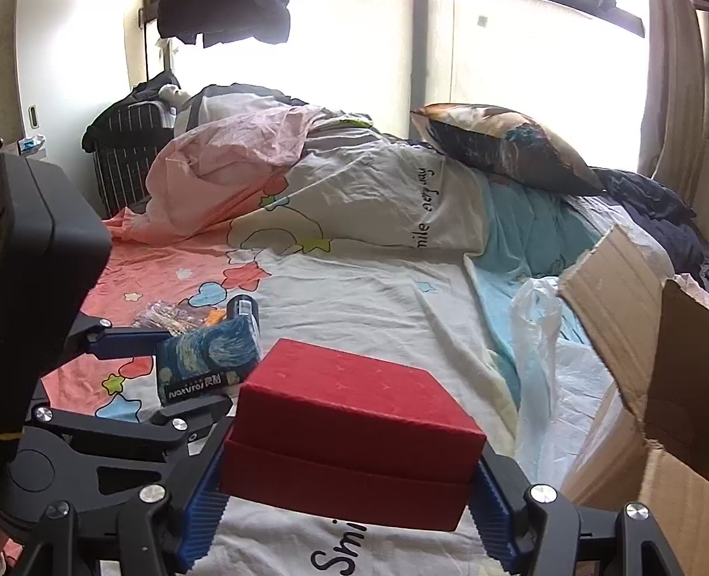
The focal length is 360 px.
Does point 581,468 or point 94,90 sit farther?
point 94,90

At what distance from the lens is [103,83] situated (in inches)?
39.22

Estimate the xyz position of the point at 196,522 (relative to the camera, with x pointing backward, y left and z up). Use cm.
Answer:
(-6.5, 3.8, -5.5)

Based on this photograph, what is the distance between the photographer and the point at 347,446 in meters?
0.086

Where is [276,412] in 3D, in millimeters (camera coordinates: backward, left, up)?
(-85, 20, -32)

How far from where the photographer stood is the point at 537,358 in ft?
1.084

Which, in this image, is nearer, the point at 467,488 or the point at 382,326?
the point at 467,488

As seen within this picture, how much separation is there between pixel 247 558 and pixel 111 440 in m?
0.169

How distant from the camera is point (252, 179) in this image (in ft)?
2.134

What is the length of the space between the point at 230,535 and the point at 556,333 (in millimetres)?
342

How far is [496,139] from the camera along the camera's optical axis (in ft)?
1.952

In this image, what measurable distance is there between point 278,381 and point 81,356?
445 mm

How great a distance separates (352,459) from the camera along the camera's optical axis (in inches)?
3.39

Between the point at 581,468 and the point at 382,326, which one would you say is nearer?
the point at 581,468

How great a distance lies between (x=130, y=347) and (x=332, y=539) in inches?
7.79

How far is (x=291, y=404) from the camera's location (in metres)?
0.085

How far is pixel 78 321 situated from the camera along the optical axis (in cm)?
14.7

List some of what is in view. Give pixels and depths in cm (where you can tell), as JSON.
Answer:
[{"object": "red gift box", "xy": [350, 422], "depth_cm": 8.6}, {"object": "open cardboard box", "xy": [691, 457]}]
